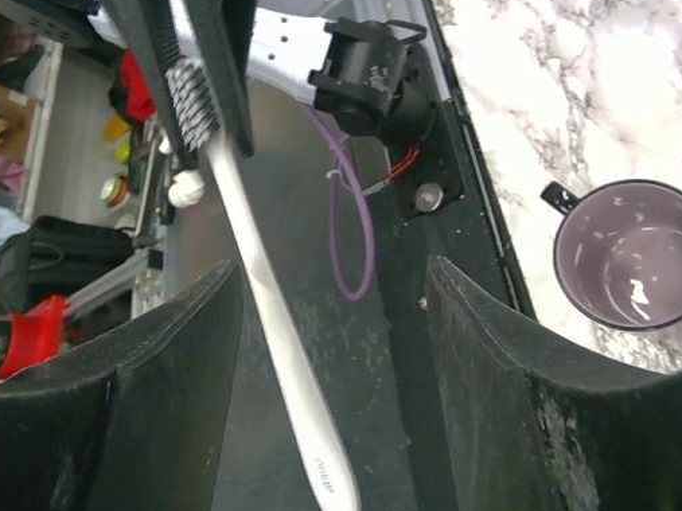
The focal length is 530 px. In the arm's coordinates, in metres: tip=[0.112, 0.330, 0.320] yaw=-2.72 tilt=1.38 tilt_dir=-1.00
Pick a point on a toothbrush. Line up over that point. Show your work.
Toothbrush: pixel (221, 148)
Spot straight below the gripper: (621, 375)
Error right in the image ≈ -0.010 m
Error up in the image ≈ 0.026 m
Image right, in the arm's axes = (cos(yaw), sin(yaw)) = (cos(-2.72), sin(-2.72)) = (-0.912, -0.409)
Image up, in the arm's axes = (-sin(yaw), cos(yaw)) = (0.409, -0.912)
Move = error right × image right + error up × image up = -0.010 × (-0.912, -0.409) + 0.026 × (0.409, -0.912) = (0.020, -0.020) m
Goal = tip + move = (0.112, 0.330) + (0.020, -0.020) = (0.132, 0.310) m
Length of the move = √(0.020² + (-0.020)²) = 0.028 m
Lined up before the move (within 0.02 m)? 0.028 ≥ 0.02, so no
